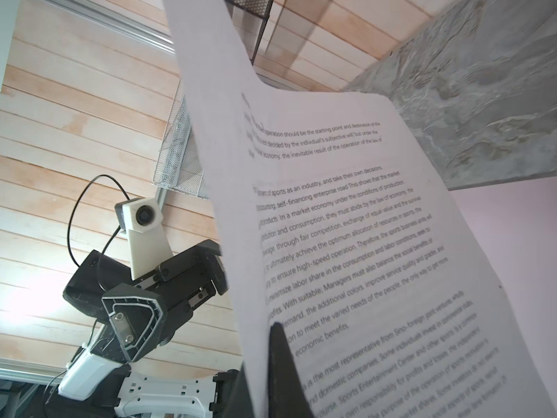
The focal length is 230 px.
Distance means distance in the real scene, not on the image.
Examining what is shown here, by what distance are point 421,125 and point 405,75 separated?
0.12 metres

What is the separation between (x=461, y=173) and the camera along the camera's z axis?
0.28 meters

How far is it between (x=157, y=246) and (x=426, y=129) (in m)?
0.39

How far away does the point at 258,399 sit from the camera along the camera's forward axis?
0.205ft

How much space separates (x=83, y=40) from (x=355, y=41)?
77.3 centimetres

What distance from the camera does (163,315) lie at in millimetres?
180

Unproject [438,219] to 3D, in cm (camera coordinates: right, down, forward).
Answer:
(10.6, 0.7, 16.5)

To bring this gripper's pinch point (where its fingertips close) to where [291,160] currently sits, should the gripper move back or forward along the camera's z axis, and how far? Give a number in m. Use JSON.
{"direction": "forward", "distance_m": 0.038}

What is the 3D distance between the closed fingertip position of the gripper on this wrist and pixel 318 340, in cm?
3.0

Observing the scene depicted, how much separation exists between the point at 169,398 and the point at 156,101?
74.7cm

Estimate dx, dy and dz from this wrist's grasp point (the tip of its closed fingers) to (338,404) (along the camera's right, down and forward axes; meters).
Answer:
(0.034, 0.030, 0.009)

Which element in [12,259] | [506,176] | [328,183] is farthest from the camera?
[12,259]

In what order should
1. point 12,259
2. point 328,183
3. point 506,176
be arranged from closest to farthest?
point 328,183
point 506,176
point 12,259

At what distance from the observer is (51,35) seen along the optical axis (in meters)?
0.63

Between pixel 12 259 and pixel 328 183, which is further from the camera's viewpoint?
pixel 12 259

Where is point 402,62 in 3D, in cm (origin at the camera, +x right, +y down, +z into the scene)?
(22.3, -24.9, 43.7)

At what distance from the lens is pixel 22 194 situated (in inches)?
25.19

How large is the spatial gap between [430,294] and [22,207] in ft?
3.25

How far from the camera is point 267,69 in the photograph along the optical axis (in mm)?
729

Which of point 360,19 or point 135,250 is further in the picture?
point 360,19

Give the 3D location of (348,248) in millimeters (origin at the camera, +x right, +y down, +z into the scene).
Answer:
(37, 20, 129)

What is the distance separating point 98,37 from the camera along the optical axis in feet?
2.16

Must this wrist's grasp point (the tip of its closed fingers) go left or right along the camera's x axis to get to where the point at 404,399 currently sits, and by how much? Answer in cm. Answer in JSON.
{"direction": "right", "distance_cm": 6.6}

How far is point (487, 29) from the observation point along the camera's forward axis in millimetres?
298

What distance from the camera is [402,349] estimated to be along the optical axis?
0.12m

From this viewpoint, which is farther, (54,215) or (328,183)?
(54,215)

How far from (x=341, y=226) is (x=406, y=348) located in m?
0.06
